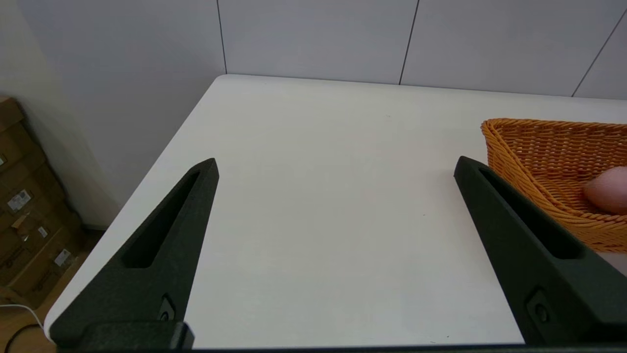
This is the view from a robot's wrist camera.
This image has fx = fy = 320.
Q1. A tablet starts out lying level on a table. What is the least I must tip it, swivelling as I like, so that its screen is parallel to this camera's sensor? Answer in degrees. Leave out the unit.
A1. 50

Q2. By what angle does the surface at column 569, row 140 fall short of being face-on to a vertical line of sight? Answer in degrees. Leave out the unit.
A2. 81

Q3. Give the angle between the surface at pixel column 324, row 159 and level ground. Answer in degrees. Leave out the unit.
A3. 0

